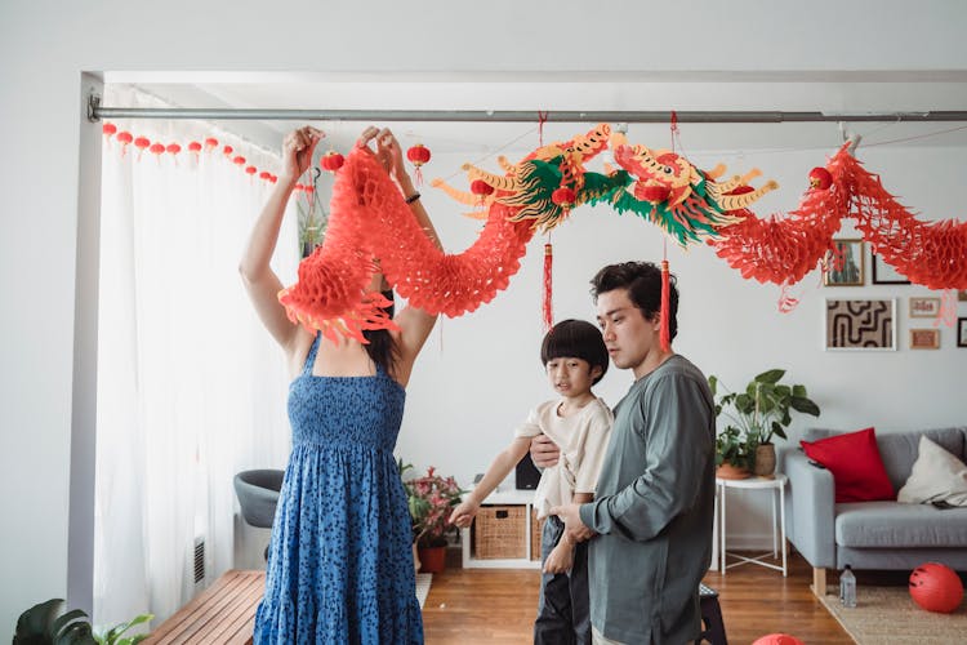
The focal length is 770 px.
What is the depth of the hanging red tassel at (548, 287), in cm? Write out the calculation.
Opposite edges: (548, 232), (550, 329)
True size ≈ 24.3 cm
Size in pixels = √((550 - 548)² + (329 - 232)²) = 97 px
Distance from the camera = focal length · true size / size in pixels = 770 · 24.3 / 97 = 192.9 cm
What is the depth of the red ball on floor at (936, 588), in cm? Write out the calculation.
Opposite edges: (908, 588), (964, 588)
True size ≈ 28.3 cm
Size in pixels = 964 - 908 = 56 px
Distance from the camera = focal length · true size / size in pixels = 770 · 28.3 / 56 = 389.1 cm
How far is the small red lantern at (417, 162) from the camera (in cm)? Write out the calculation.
Opposite edges: (428, 148), (416, 182)
True size ≈ 8.3 cm
Size in pixels = √((428 - 416)² + (182 - 148)²) = 36 px
Distance from the camera = focal length · true size / size in pixels = 770 · 8.3 / 36 = 177.5 cm
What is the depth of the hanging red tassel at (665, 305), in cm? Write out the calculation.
Opposite edges: (665, 258), (664, 353)
True size ≈ 21.6 cm
Size in pixels = √((665 - 664)² + (353 - 258)²) = 95 px
Distance from the camera = focal length · true size / size in pixels = 770 · 21.6 / 95 = 175.1 cm
